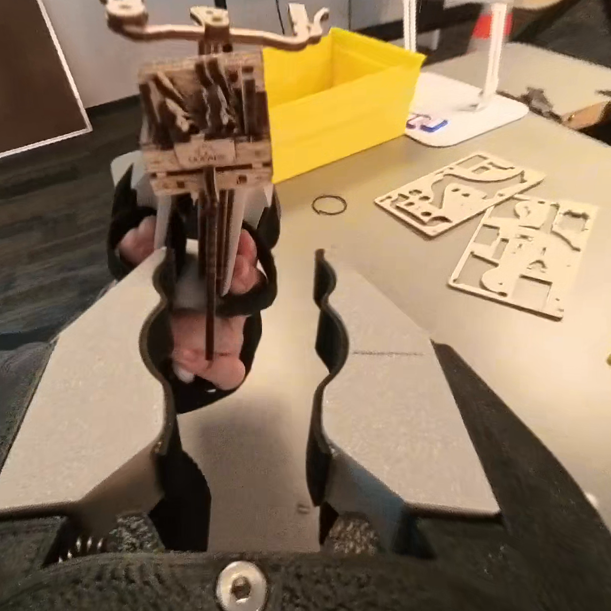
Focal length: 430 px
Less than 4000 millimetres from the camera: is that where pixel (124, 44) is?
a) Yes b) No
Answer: a)
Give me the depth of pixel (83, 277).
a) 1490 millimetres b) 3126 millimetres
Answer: a)
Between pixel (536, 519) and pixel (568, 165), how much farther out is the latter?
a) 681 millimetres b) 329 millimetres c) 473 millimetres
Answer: c)
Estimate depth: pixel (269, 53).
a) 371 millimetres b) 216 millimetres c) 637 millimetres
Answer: c)
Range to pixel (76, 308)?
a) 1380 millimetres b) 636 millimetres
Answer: a)
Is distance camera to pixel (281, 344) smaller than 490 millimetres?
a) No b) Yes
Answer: b)
